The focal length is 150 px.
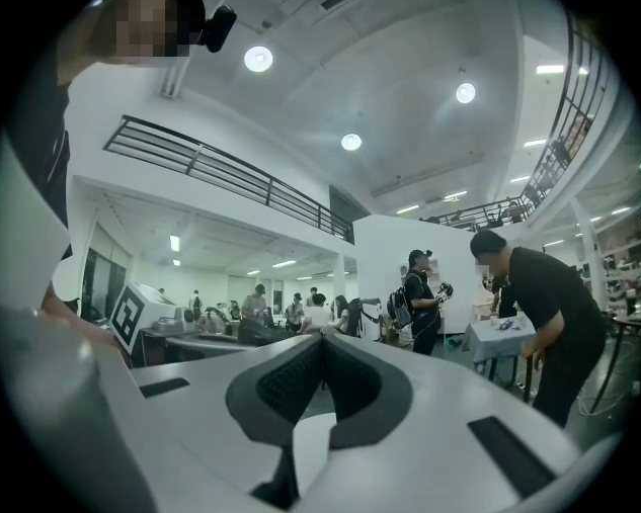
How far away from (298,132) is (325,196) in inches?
84.07

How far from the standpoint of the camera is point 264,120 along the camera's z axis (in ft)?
10.47

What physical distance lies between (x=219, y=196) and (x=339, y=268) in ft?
11.07

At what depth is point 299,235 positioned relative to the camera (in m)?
3.39

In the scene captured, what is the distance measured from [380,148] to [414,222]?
2909mm

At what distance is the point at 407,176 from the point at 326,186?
379.9 cm

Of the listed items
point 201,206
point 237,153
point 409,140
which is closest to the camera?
point 201,206

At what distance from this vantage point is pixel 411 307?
1.49 m

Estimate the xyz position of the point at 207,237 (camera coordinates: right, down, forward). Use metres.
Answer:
(-2.742, -0.465, 3.205)

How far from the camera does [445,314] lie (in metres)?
2.90

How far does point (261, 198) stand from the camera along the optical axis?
3.02 meters

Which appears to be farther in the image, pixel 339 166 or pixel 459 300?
pixel 339 166

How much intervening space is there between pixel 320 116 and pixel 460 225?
5837 millimetres

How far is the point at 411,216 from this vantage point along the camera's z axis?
7.53m

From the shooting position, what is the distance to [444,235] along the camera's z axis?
3301 millimetres

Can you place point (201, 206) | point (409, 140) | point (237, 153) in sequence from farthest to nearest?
point (409, 140) > point (237, 153) > point (201, 206)

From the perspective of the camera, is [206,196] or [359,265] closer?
[206,196]

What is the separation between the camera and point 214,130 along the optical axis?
2406 millimetres

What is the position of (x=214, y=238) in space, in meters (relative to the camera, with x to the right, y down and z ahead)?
(-2.579, -0.442, 3.278)

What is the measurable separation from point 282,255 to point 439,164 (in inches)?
284.63

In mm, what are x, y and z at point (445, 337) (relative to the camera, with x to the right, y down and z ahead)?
(2838, 1856, 2663)

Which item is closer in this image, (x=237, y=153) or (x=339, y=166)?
(x=237, y=153)

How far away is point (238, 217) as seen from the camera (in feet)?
8.20
